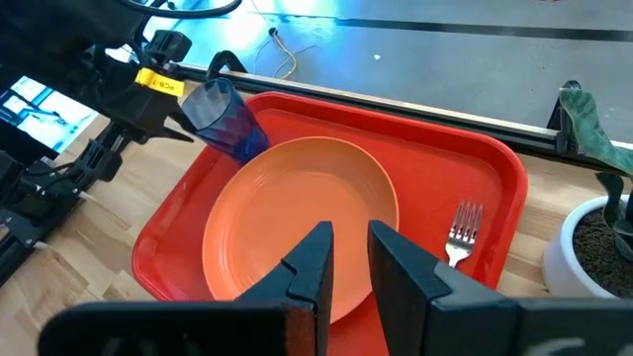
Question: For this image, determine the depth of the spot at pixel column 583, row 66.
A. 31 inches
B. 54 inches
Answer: B.

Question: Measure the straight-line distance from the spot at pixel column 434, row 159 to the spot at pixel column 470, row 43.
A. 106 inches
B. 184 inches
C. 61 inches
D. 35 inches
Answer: C.

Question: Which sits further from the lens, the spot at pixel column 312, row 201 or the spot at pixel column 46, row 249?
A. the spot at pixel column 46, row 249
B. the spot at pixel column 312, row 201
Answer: A.

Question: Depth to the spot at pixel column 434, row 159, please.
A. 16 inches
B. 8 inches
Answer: A.

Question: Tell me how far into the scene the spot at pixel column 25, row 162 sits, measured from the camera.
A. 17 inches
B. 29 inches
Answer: B.

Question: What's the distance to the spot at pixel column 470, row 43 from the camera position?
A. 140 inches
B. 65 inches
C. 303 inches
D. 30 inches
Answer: B.

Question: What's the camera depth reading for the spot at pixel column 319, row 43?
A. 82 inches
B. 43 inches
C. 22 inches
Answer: A.

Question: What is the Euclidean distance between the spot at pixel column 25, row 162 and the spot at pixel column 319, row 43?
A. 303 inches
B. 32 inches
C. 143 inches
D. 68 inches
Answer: D.

